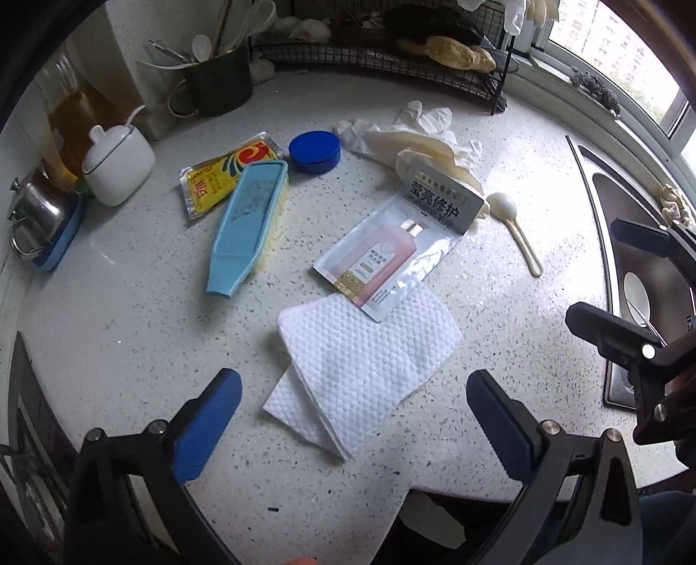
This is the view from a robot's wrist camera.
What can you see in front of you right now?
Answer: I see a speckled white kitchen counter holding a folded white cloth, a shiny sachet with a pink bottle printed on it, a blue brush, a yellow packet, a blue lid and a spoon, with a sink to the right and my gripper jaws at the bottom.
Which has the larger distance to the camera, point (x=235, y=396) or point (x=195, y=288)?
Answer: point (x=195, y=288)
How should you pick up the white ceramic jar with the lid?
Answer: Grip it gently around the body and keep it upright so the lid doesn't fall off.
